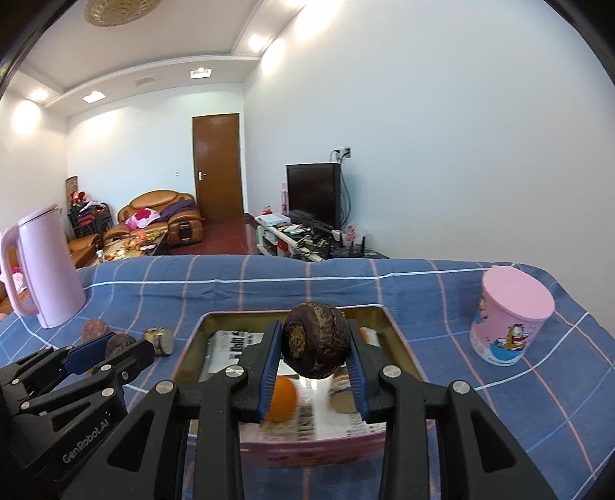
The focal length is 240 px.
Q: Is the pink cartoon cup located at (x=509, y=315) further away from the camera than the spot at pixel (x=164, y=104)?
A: No
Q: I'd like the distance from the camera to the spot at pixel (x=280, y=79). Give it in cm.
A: 212.4
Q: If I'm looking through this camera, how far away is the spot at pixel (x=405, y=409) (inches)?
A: 2.2
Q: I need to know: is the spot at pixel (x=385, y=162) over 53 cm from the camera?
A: Yes
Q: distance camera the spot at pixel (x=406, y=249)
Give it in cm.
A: 122.5
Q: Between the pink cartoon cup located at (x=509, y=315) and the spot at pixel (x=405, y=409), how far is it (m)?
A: 0.202
